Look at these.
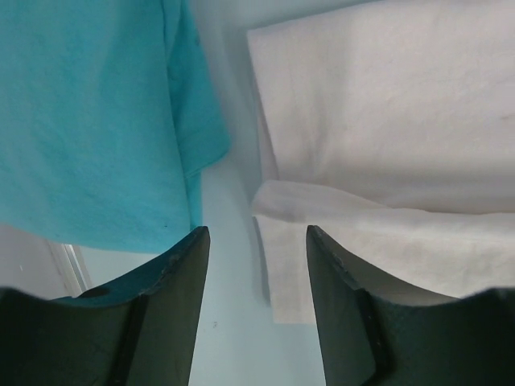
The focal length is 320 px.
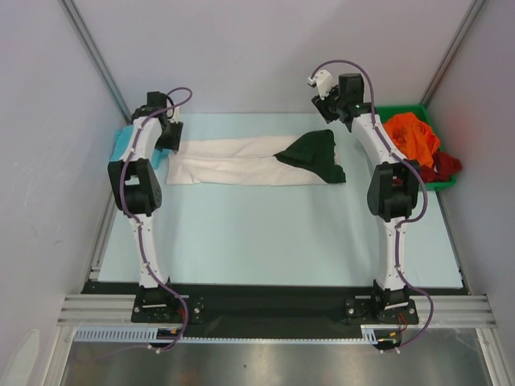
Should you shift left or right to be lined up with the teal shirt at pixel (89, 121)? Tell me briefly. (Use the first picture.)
From what I can see, left.

